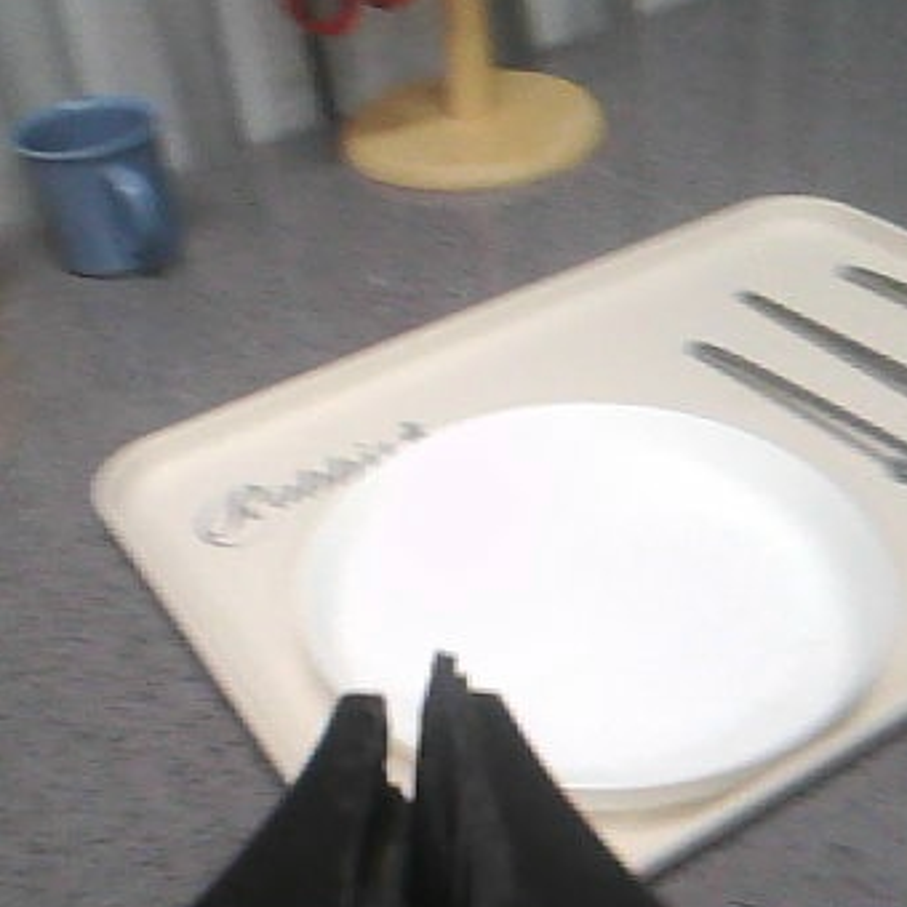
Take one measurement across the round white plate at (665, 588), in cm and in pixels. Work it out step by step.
True size ≈ 18.3 cm
Edges: (328, 508), (869, 683)
Apparent size = √((869 − 328)² + (683 − 508)²) = 569 px
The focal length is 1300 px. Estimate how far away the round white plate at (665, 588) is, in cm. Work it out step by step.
Depth = focal length × true size / apparent size = 1300 × 18.3 / 569 = 41.8 cm
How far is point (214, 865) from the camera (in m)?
0.361
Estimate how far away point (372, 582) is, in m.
0.438
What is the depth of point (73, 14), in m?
0.714
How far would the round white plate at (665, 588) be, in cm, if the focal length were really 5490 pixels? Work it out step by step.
Depth = focal length × true size / apparent size = 5490 × 18.3 / 569 = 176.6 cm
